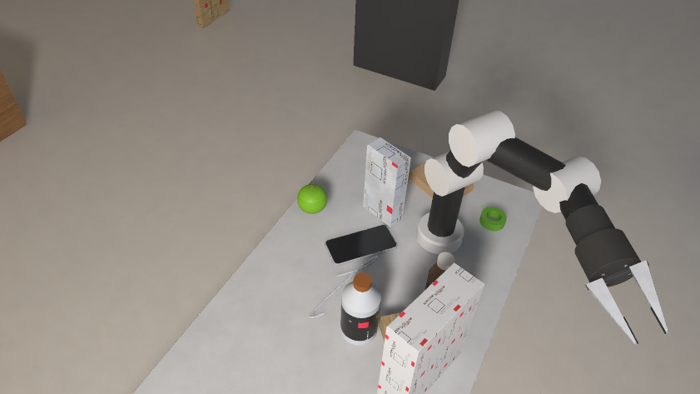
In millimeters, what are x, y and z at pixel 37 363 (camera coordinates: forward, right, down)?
(1653, -931, 497)

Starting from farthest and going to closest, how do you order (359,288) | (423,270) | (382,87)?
1. (382,87)
2. (423,270)
3. (359,288)

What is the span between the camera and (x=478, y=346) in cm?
100.2

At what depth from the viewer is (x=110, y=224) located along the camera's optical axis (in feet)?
6.710

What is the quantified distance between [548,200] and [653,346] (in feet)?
3.688

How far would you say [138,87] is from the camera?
266.3cm

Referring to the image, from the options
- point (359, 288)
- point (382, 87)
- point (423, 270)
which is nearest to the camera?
point (359, 288)

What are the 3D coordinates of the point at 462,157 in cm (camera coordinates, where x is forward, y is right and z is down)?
(93.5, 19.0, -6.6)

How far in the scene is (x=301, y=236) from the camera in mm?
1173

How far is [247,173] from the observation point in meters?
2.260

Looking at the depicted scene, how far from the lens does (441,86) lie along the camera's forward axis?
2746mm

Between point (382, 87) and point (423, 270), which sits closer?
point (423, 270)

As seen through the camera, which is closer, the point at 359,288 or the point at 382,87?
the point at 359,288

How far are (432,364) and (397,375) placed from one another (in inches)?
2.39

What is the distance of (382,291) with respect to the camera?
1079 mm

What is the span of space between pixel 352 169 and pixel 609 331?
42.41 inches

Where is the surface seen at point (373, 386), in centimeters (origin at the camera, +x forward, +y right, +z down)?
(94.3, 4.0, 32.2)

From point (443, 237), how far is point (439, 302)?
33.4cm

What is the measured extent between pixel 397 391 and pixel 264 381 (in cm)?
23.2

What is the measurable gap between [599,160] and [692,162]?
0.409 m

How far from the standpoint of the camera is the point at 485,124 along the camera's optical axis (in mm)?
904

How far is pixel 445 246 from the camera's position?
44.32 inches
